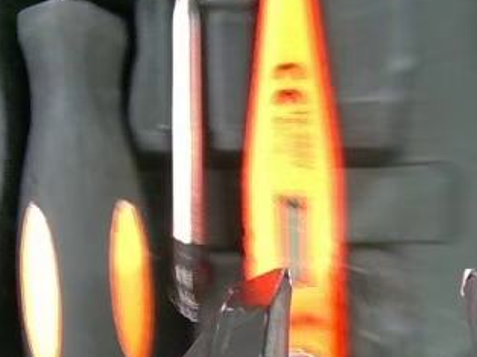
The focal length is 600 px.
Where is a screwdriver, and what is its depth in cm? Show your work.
Position in the image: (82, 245)
Opposite edges: (23, 173), (135, 166)
Size in the image = √((135 − 23)² + (173 − 166)²) = 112 px
Physical size ≈ 2.0 cm
Distance from the camera = focal length × physical size ÷ size in the image = 600 × 2.0 ÷ 112 = 10.7 cm
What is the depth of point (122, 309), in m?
0.110
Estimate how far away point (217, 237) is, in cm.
12.0
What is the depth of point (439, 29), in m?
0.138
